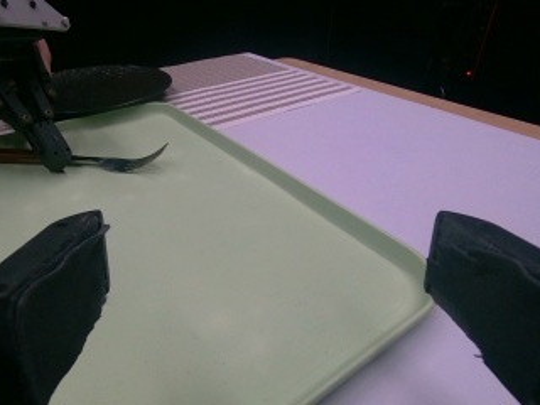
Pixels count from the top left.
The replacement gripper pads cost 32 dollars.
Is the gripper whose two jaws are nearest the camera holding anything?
No, there is nothing between the two nearest jaws.

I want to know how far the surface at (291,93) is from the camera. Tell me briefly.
It's about 50.4cm away.

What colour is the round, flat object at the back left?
The round, flat object is black.

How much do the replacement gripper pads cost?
The replacement gripper pads cost 32 dollars.

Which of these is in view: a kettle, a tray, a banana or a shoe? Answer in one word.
Tray

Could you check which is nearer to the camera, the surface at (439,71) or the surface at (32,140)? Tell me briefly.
The closer one is the surface at (32,140).

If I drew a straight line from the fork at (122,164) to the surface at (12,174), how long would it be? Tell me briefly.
They're about 9.7cm apart.

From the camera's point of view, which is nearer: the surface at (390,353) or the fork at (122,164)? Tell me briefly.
The surface at (390,353) is nearer the lens.

